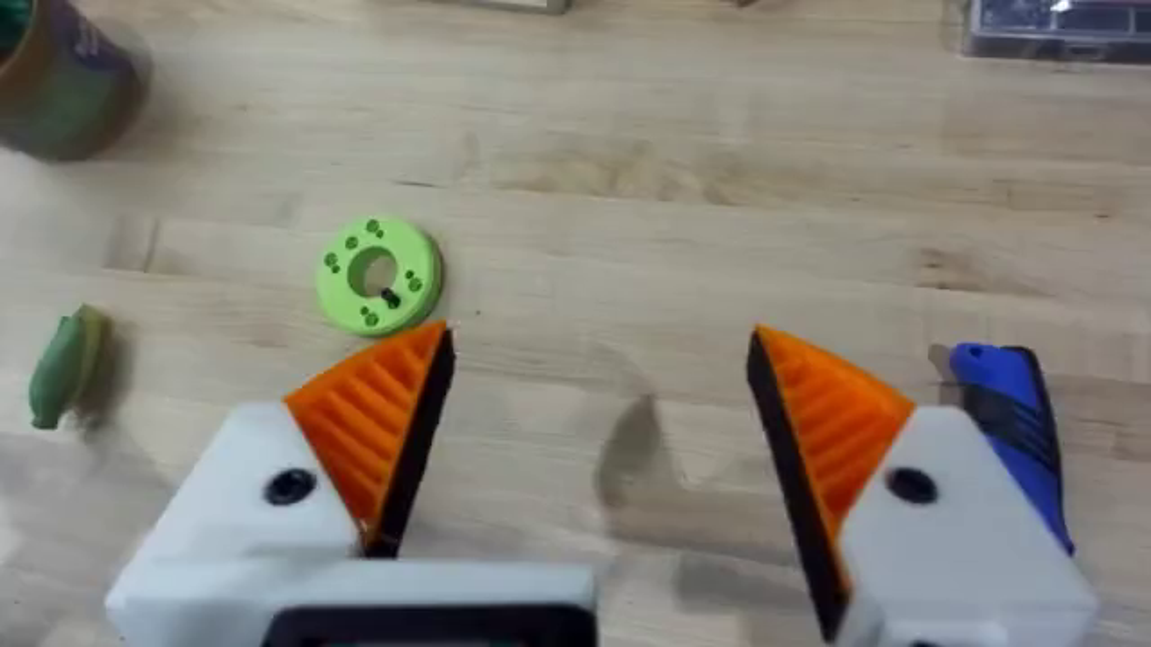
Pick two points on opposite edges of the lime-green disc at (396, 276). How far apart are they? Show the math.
True size ≈ 9.1 cm
Endpoints: (317, 276), (441, 276)
Apparent size = 441 − 317 = 124 px
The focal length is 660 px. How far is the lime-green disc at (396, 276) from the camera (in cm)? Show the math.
Distance from the camera = focal length × true size ÷ apparent size = 660 × 9.1 ÷ 124 = 48.4 cm
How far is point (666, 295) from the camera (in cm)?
44.1
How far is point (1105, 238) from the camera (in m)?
0.402
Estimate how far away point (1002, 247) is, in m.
0.411
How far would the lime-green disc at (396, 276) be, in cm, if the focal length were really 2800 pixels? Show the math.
Distance from the camera = focal length × true size ÷ apparent size = 2800 × 9.1 ÷ 124 = 205.5 cm
